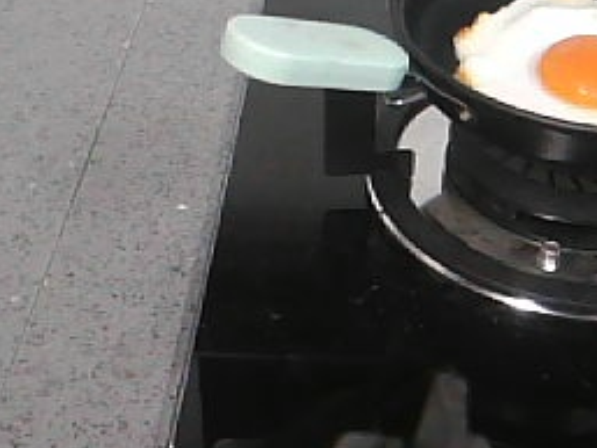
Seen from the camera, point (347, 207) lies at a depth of 47 cm.
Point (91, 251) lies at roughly 46 cm from the camera.
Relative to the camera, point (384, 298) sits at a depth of 43 cm.
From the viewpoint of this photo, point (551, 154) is 38 cm away.
